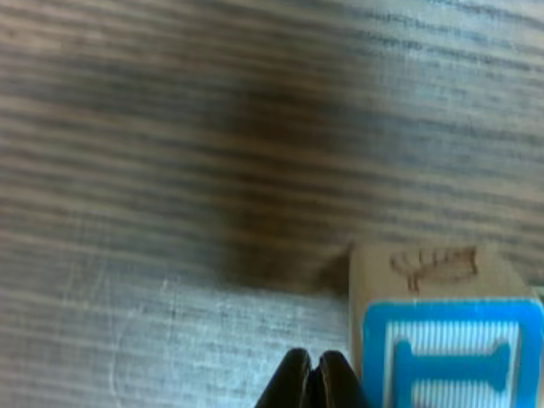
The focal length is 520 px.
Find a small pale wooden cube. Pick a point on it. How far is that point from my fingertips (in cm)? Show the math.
Where the fingertips would meet: at (311, 379), depth ≈ 9.5 cm
Small pale wooden cube: at (447, 309), depth ≈ 8.4 cm
Forward = object depth − fingertip depth = 8.4 − 9.5 = -1.1 cm
Right of the fingertips ≈ 2.2 cm
Down from the fingertips ≈ -1.5 cm
Straight-line distance = √(forward² + right² + down²) = √((-1.1)² + 2.2² + (-1.5)²) = 2.9 cm
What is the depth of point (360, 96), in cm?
10.6
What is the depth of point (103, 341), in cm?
11.7
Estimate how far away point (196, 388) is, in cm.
12.0
